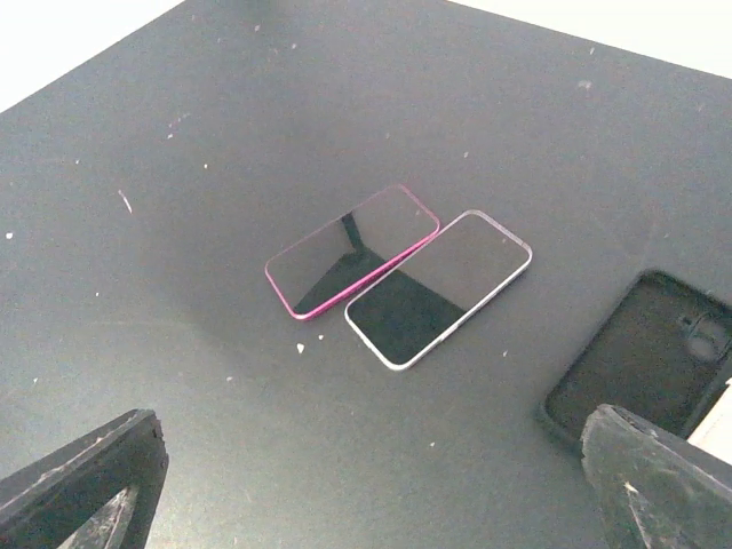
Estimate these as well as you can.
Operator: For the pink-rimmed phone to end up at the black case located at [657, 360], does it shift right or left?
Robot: Right
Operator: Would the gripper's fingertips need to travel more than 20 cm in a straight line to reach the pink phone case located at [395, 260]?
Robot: Yes
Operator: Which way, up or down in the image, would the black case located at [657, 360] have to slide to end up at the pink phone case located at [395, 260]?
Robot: Up
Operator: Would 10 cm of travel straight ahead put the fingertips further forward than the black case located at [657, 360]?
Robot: No
